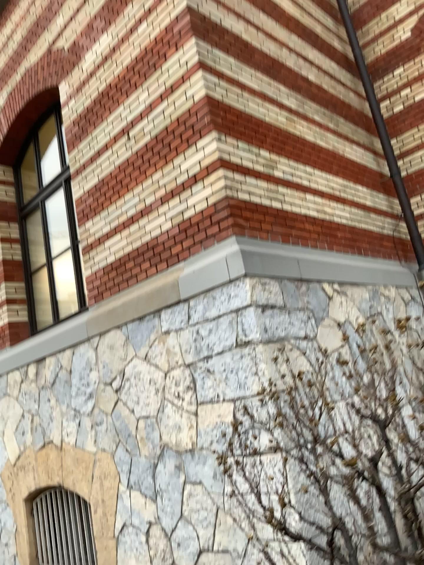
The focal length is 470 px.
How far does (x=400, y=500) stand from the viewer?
4.67ft

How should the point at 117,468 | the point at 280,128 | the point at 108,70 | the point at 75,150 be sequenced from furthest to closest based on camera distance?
the point at 75,150 > the point at 108,70 > the point at 280,128 > the point at 117,468

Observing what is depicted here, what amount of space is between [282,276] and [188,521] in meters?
1.73

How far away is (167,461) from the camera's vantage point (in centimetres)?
329

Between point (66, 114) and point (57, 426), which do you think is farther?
point (66, 114)

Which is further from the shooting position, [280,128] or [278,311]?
[280,128]

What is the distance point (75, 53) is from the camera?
15.6 ft

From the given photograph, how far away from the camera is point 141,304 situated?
11.8ft

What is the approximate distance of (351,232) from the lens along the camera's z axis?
4.30 m

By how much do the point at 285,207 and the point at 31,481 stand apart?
142 inches

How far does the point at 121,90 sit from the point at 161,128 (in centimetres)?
74

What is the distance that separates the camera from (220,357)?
9.84 feet

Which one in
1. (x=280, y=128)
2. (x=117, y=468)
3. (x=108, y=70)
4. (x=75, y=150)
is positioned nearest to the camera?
(x=117, y=468)

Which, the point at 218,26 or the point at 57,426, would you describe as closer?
the point at 218,26

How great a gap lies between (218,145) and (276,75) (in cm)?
137

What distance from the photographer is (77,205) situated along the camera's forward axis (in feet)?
15.0

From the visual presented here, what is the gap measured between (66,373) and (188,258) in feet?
6.00

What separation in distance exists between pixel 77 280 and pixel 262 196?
2.06m

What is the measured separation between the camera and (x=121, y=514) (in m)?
3.59

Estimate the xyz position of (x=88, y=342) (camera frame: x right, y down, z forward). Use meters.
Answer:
(-1.06, 0.57, 4.08)

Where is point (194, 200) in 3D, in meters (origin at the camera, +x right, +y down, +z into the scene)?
(-0.12, -0.54, 3.37)

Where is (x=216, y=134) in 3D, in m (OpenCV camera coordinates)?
(0.04, -1.01, 3.36)

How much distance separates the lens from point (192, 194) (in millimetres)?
3389
